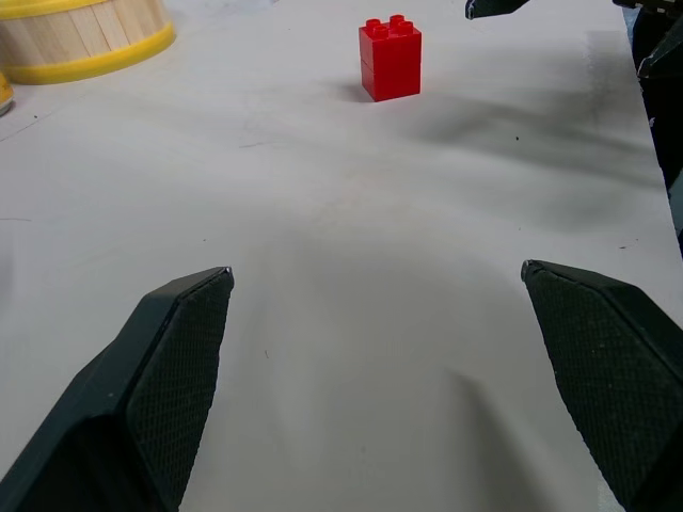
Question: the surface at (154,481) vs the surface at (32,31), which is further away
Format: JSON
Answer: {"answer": "surface at (32,31)"}

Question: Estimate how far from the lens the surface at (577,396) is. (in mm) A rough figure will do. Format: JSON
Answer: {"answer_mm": 79}

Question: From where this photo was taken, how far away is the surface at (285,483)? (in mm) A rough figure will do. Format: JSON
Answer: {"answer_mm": 106}

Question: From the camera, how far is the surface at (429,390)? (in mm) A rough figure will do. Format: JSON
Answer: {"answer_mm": 124}

